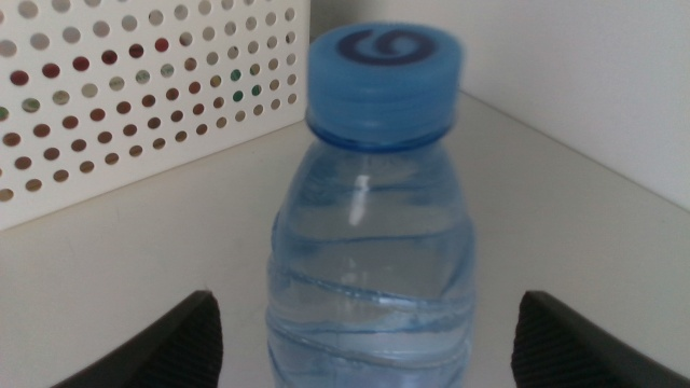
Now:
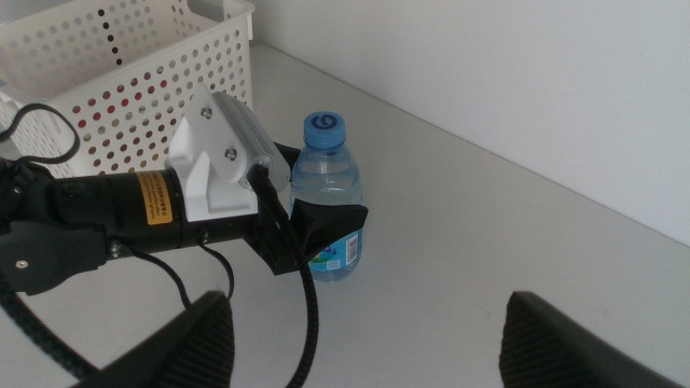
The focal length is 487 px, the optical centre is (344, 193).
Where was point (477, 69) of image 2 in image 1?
out of view
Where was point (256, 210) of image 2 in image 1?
moved
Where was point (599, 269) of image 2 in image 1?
out of view
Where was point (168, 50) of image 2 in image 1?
out of view
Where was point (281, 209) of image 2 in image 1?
moved
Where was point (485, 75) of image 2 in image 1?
out of view
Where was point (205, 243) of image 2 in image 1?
moved
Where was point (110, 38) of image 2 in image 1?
out of view
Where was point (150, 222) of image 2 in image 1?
moved
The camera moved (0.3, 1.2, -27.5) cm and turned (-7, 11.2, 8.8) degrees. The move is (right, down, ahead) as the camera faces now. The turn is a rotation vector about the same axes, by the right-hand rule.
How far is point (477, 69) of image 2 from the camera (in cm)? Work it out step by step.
Same point in image 1: out of view, so can't triangulate
Estimated depth ≈ 57.5 cm
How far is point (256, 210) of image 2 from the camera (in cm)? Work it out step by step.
Same point in image 1: it moved, so can't triangulate
Estimated depth ≈ 32.7 cm
